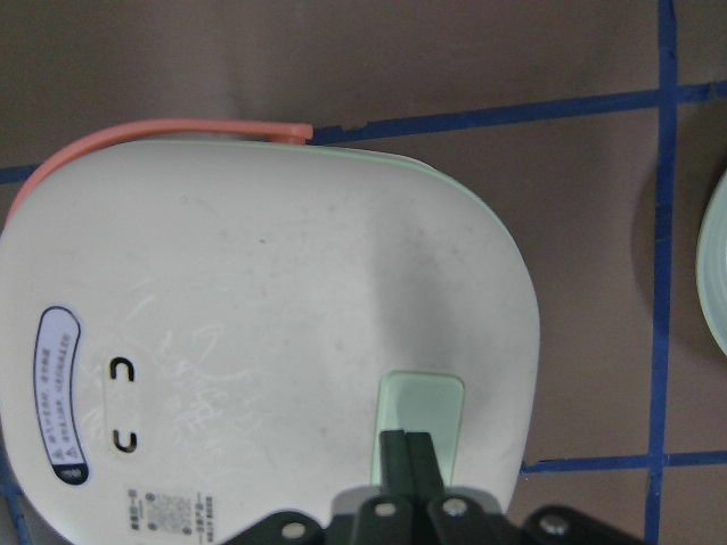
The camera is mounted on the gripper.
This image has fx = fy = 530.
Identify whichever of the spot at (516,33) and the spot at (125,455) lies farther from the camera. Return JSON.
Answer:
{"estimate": "spot at (516,33)"}
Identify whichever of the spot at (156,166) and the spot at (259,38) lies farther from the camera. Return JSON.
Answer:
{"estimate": "spot at (259,38)"}
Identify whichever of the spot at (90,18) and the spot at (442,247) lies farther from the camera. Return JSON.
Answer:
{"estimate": "spot at (90,18)"}
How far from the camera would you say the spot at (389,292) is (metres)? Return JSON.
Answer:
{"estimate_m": 0.154}
